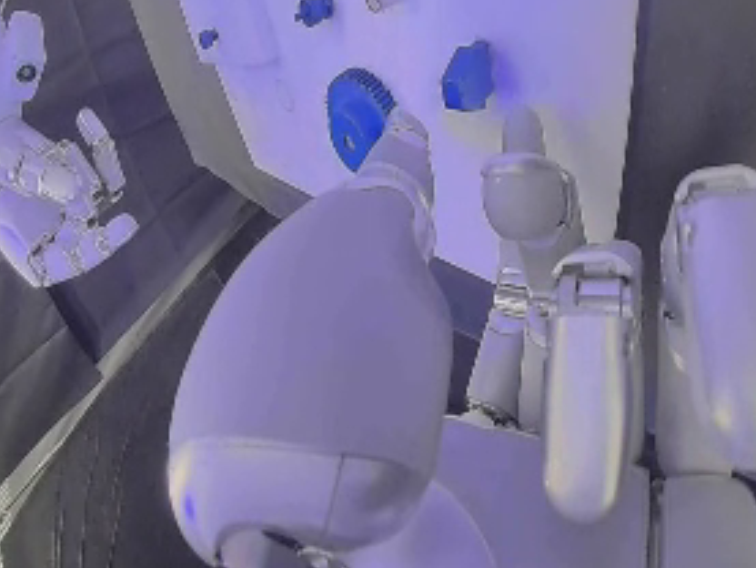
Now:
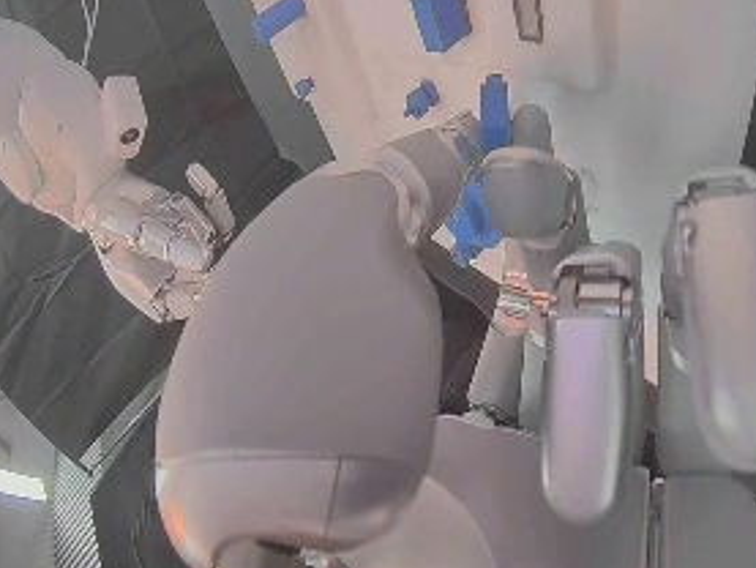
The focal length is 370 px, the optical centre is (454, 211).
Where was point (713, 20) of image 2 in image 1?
out of view
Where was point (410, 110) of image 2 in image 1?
[302, 14]
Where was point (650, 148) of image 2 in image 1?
out of view
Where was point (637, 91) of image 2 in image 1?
out of view
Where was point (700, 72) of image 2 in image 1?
out of view
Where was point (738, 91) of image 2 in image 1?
out of view
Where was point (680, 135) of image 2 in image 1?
out of view
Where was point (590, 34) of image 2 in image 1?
out of view
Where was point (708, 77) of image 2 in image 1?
out of view
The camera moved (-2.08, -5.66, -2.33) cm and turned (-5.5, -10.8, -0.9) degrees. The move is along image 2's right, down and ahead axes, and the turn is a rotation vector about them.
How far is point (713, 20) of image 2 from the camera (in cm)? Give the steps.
In image 1: out of view, so can't triangulate
Depth ≈ 8.5 cm
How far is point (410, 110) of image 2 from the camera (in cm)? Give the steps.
In image 1: (302, 14)
Lens distortion: too large to triangulate
Depth ≈ 20.3 cm
